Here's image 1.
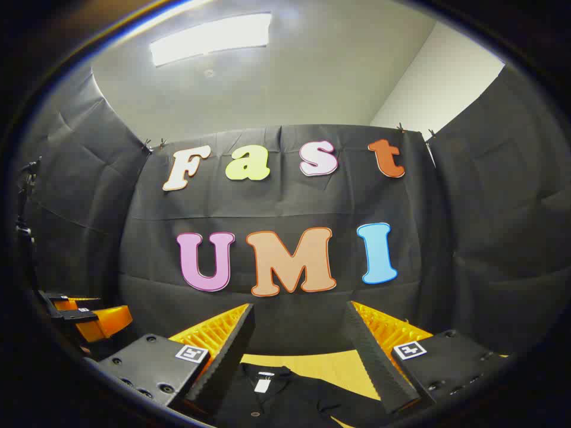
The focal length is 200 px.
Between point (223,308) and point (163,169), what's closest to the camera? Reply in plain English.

Looking at point (223,308) and point (163,169), what sits nearer the lens is point (223,308).

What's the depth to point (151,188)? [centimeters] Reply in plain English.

Looking through the camera, point (151,188) is about 89.8 centimetres away.

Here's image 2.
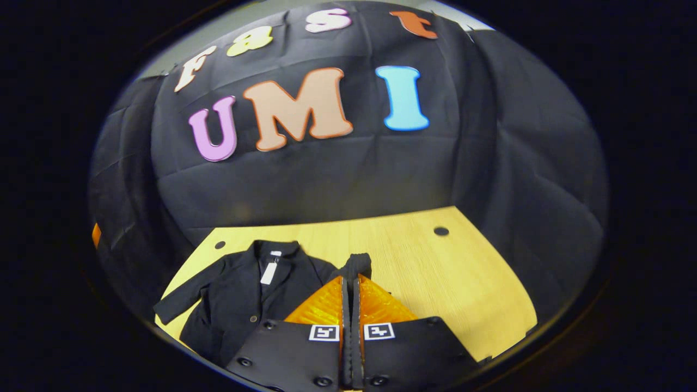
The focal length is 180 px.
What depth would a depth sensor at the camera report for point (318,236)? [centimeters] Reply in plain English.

Seen from the camera, point (318,236) lies at a depth of 63.2 centimetres.

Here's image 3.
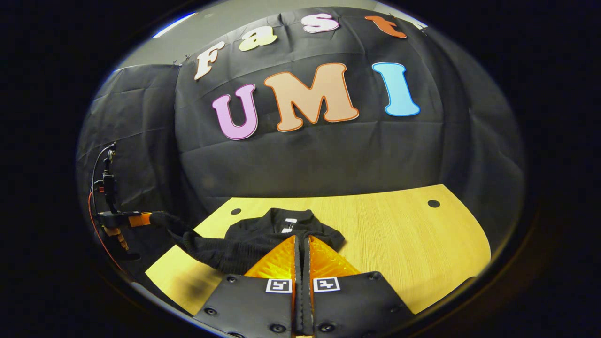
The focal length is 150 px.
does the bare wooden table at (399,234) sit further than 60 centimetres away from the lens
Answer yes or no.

no

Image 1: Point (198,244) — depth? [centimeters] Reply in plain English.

The depth of point (198,244) is 81.1 centimetres.

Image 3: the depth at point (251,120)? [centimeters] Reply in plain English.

Along the camera's viewing axis, point (251,120) is 67.7 centimetres out.

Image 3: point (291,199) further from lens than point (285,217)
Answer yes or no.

yes

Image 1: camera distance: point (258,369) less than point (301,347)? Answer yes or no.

yes

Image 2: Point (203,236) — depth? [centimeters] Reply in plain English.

The range from the camera to point (203,236) is 83.2 centimetres.

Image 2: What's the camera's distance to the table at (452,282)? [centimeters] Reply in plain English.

Relative to the camera, the table at (452,282) sits at a depth of 35.9 centimetres.

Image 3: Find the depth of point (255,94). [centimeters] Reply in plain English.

The distance from the camera to point (255,94) comes out to 59.8 centimetres.

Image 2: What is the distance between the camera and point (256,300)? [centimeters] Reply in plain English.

From the lens, point (256,300) is about 36.6 centimetres away.

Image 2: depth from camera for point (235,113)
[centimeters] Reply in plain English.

Seen from the camera, point (235,113) lies at a depth of 49.8 centimetres.

